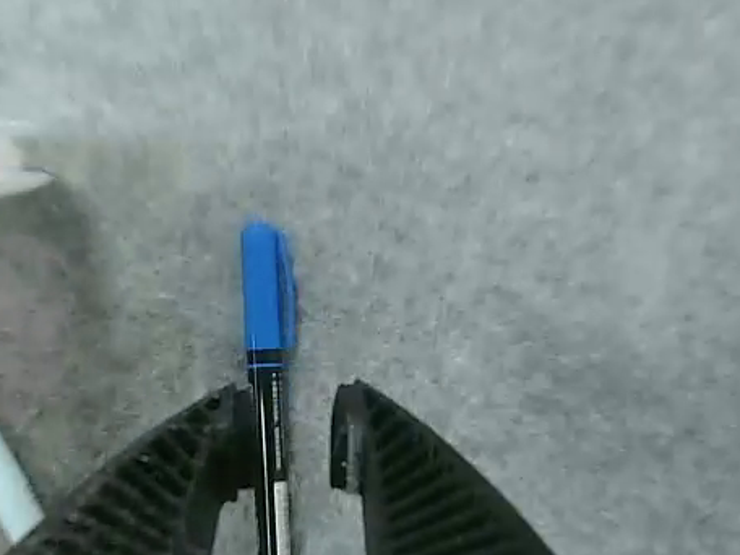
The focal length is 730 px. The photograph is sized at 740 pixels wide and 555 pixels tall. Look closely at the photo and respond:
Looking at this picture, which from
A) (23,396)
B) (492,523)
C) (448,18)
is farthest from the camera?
(448,18)

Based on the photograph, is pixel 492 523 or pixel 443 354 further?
pixel 443 354

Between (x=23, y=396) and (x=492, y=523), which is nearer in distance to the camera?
(x=492, y=523)

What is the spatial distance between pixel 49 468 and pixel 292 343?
0.086 m

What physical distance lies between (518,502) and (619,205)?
104mm

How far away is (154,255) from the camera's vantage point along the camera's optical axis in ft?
0.776

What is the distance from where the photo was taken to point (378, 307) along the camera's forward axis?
0.242m

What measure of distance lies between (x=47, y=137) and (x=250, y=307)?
0.091 metres

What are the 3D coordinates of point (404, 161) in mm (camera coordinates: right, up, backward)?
(12, 39, -252)

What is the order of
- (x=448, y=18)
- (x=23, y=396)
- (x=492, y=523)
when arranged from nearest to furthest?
(x=492, y=523), (x=23, y=396), (x=448, y=18)

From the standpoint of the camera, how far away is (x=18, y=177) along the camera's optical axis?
9.29 inches

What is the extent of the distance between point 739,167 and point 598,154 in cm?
4.8

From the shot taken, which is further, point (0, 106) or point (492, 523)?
point (0, 106)

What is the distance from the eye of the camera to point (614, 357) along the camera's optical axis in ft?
0.810

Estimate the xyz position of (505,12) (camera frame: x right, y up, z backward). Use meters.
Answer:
(0.046, 0.091, -0.266)

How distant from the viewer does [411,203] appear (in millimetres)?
249

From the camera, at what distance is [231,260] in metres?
0.239

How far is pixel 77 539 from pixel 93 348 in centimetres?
15.0

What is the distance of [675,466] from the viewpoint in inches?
9.55

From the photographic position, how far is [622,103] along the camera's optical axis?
10.39 inches

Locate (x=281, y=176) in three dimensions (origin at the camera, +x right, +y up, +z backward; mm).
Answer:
(-30, 34, -246)

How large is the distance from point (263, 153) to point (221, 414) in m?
0.145

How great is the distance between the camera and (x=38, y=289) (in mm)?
230
